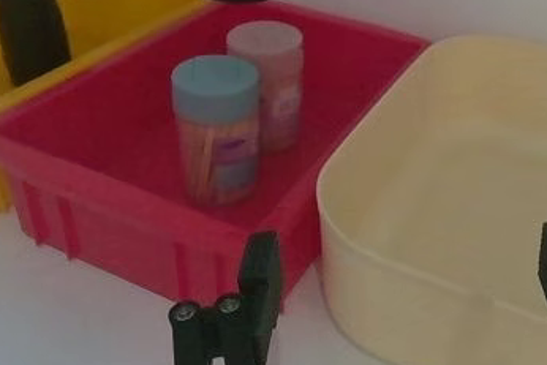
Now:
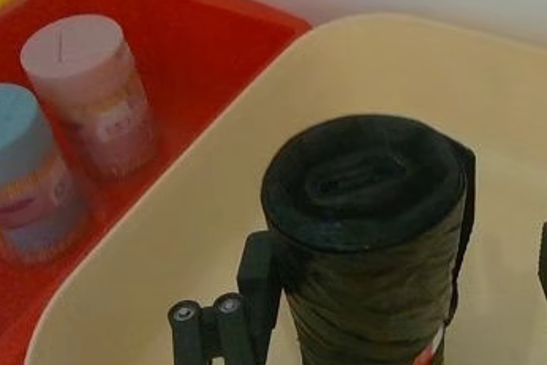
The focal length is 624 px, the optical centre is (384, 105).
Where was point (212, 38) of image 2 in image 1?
[341, 56]
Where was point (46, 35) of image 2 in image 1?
[244, 29]
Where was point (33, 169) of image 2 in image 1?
[251, 116]
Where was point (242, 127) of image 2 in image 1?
[400, 99]
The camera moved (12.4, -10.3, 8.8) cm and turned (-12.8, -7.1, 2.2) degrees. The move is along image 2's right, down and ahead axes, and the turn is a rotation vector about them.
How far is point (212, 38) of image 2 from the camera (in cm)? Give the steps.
Same point in image 1: (341, 56)
Lens distortion: small
Corrected for the turn = (341, 56) rotated by (12.8, 7.1, -2.2) degrees = (414, -89)
Shift in x = 414 - 212 = 202 px
Pixels from centre = 414 - 384 = 30 px
Depth = (focal length * move right - pixels from centre * move ahead) / shift = (624 * 12.4 - 30 * 8.8) / 202 = (7737.6 - 264) / 202 = 7473.6 / 202 = 37.0 cm
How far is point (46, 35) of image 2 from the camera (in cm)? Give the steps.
Same point in image 1: (244, 29)
Lens distortion: small
Corrected for the turn = (244, 29) rotated by (12.8, 7.1, -2.2) degrees = (313, -112)
Shift in x = 313 - 46 = 267 px
Pixels from centre = 313 - 384 = -71 px
Depth = (focal length * move right - pixels from centre * move ahead) / shift = (624 * 12.4 - (-71) * 8.8) / 267 = (7737.6 - (-624.8)) / 267 = 8362.4 / 267 = 31.3 cm
